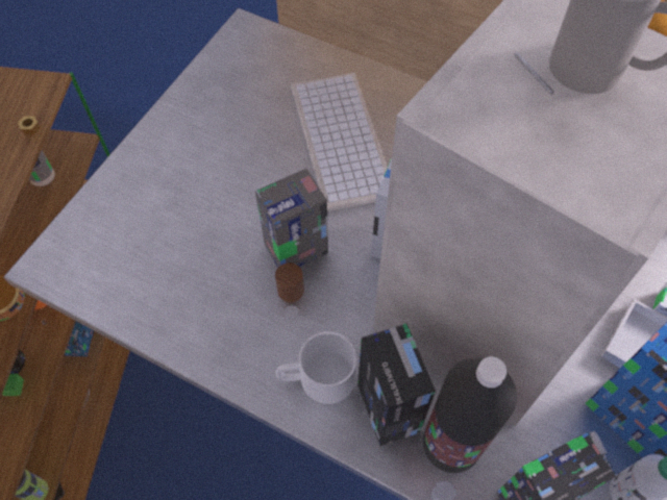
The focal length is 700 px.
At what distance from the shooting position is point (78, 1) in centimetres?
262.4

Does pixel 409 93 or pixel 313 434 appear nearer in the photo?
pixel 313 434

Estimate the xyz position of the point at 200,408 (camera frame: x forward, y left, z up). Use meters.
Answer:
(1.845, 0.351, -0.420)

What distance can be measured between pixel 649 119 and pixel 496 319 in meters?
0.29

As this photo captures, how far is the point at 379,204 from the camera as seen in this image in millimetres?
1052

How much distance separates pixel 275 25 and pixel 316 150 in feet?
1.17

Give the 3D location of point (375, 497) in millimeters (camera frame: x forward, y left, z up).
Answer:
(1732, -105, -614)

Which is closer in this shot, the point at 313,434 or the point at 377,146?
the point at 313,434

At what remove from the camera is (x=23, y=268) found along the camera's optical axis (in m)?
1.19

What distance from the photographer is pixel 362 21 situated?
5.197ft

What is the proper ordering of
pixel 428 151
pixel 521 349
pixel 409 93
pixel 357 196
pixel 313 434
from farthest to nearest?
pixel 409 93, pixel 357 196, pixel 313 434, pixel 521 349, pixel 428 151

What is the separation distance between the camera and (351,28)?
1619 millimetres

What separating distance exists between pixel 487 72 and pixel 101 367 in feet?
4.94

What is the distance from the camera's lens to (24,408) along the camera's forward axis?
144.8cm

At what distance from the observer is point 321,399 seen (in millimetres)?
1051

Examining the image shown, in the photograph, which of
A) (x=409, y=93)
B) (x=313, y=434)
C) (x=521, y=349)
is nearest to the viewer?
(x=521, y=349)

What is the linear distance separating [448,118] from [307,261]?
1.803 ft

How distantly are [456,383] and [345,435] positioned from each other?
287mm

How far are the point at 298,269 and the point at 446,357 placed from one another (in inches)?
10.75

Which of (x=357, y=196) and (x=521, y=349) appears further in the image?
(x=357, y=196)

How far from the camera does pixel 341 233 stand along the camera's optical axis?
121.6 cm

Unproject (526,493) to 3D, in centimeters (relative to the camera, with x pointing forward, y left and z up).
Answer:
(88.2, -24.4, -30.7)

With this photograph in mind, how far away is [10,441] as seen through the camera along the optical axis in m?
1.41
